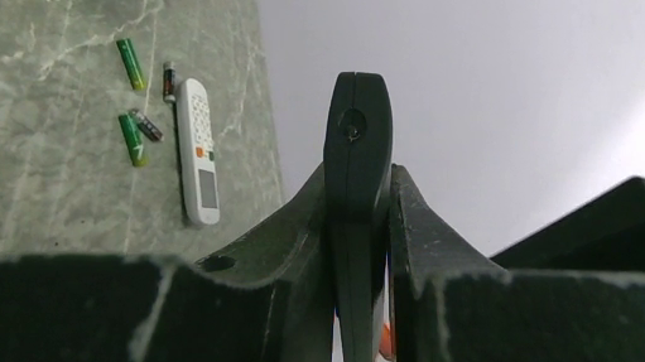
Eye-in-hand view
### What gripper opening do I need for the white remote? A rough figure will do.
34 mm

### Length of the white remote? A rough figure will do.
143 mm

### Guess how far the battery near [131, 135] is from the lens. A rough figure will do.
388 mm

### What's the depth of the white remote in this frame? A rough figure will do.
465 mm

